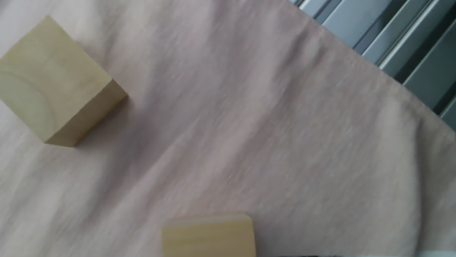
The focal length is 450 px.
[request] How far should the jaws open to grab the wooden block at (51, 82)?
A: 26.5 centimetres
B: 7.3 centimetres
C: 13.9 centimetres
[reply] B
